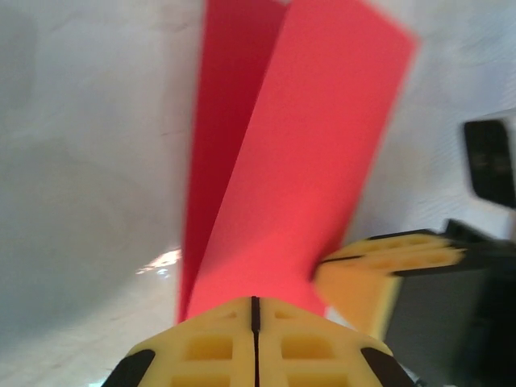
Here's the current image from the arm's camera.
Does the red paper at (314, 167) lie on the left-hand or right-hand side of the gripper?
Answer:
right
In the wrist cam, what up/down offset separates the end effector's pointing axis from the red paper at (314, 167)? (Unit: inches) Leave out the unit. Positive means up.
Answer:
0.9
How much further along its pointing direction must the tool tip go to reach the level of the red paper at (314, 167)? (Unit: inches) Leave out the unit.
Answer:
2.3
